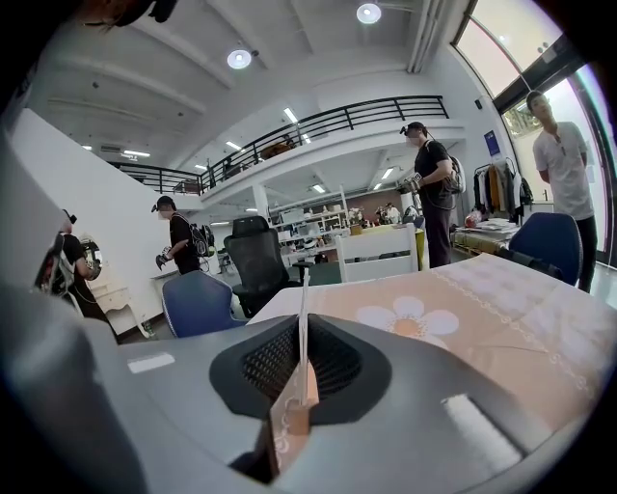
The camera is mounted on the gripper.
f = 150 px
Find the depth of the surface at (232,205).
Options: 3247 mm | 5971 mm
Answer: 5971 mm
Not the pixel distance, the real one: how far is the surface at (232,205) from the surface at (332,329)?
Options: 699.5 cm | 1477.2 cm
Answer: 699.5 cm
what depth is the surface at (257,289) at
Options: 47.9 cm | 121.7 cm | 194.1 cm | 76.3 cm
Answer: 121.7 cm
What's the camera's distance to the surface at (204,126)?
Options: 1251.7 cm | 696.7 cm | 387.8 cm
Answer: 387.8 cm
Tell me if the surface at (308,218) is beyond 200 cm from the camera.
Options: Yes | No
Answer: Yes
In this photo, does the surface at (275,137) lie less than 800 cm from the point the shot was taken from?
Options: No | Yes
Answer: Yes
